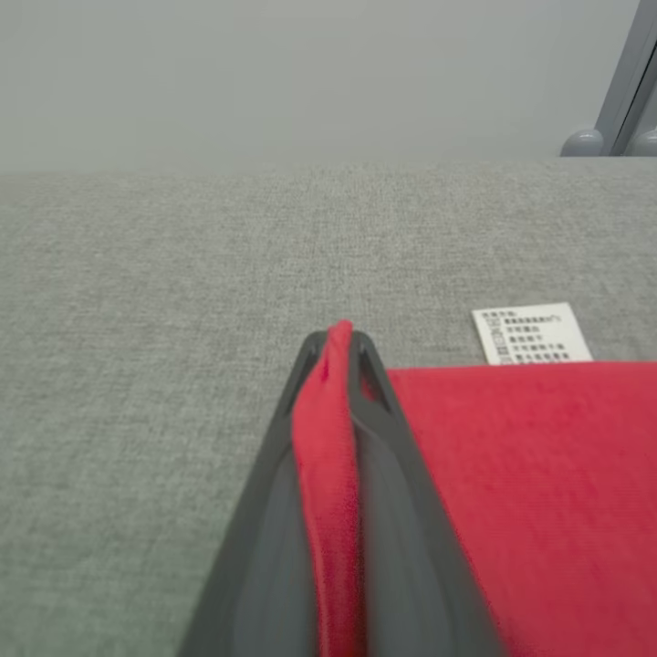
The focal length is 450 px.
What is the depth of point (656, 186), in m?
0.170
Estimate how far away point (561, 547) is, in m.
0.078
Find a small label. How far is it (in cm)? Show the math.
Pixel: (530, 334)
Edge pixels: (481, 339), (580, 331)
Apparent span = √((580 - 481)² + (339 - 331)²) = 99 px
Physical span ≈ 2.7 cm
Distance from the camera = focal length · physical span / apparent span = 450 · 2.7 / 99 = 12.3 cm
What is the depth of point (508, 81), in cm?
42.3
